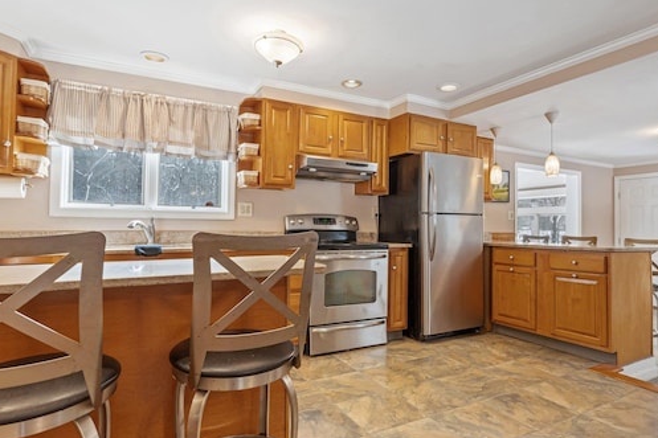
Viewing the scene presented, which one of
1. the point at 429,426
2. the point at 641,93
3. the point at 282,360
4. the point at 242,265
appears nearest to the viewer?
the point at 282,360

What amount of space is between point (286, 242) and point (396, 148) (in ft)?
9.86

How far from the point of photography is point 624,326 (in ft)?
9.58

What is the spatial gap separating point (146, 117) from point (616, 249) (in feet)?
12.6

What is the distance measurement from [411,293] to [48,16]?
3.45 m

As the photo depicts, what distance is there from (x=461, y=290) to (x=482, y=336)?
514 millimetres

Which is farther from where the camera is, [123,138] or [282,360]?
[123,138]

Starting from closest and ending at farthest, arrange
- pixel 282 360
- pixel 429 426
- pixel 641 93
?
1. pixel 282 360
2. pixel 429 426
3. pixel 641 93

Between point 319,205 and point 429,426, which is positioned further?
point 319,205

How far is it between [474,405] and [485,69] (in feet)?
8.36

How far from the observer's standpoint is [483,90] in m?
3.68

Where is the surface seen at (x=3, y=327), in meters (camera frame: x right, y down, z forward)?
(-0.97, 0.33, 1.28)

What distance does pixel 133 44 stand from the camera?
3.13m

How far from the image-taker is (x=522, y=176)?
672 centimetres

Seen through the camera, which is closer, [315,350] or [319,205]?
[315,350]

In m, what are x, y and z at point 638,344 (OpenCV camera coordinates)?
(2.48, 1.01, 3.00)

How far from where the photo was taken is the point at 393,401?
236 cm

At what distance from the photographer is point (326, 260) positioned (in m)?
3.41

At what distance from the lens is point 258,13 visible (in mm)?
2589

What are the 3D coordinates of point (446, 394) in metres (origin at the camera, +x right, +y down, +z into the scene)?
(0.75, 1.11, 2.44)

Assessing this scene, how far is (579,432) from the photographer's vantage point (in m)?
1.92

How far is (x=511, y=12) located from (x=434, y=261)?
212 cm

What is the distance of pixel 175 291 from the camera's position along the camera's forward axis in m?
1.52
